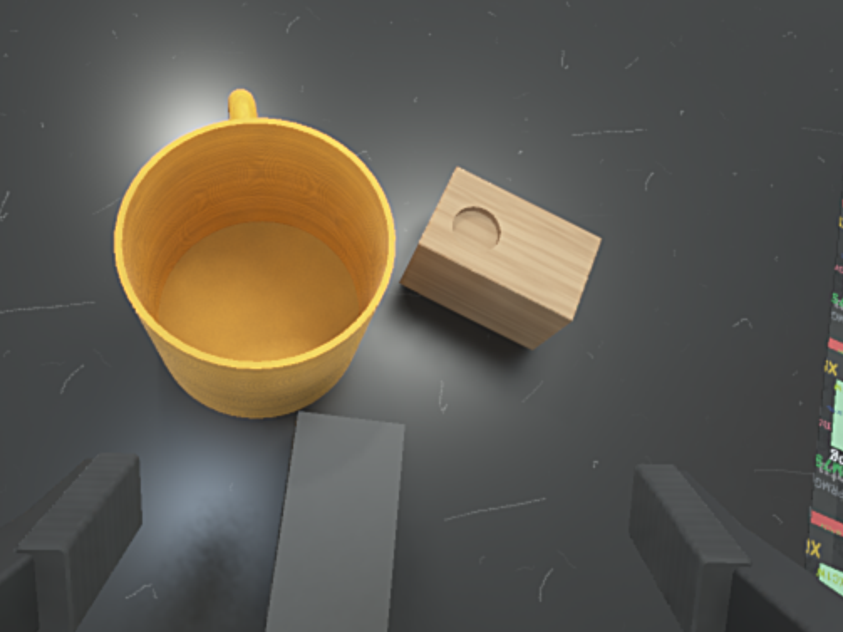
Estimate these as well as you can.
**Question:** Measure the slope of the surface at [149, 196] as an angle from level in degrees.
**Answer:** 90

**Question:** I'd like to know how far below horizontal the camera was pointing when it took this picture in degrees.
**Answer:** 68

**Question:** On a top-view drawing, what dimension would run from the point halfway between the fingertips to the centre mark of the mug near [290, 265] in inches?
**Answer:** 3.5

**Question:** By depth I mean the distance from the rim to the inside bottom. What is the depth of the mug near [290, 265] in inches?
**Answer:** 3.1

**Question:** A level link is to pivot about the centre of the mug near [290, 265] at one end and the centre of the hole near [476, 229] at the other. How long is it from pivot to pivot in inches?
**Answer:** 3.5

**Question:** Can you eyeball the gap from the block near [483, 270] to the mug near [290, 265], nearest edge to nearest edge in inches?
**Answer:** 0.8

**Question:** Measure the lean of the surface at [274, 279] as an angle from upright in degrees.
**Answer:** 90

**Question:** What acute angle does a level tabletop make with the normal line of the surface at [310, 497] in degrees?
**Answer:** 90

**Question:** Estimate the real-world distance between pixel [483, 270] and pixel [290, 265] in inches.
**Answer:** 3.4

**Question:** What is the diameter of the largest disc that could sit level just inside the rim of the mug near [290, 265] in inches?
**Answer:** 3.3

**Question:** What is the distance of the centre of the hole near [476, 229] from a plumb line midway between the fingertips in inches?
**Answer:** 4.9

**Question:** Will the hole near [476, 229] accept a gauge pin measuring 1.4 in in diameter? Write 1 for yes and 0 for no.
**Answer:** 0

